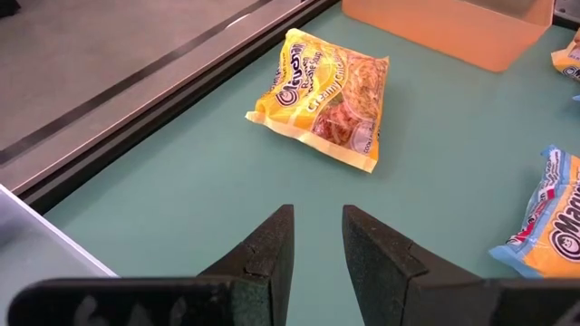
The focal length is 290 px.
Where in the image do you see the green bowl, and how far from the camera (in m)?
green bowl not visible

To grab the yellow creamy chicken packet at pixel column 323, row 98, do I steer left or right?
right

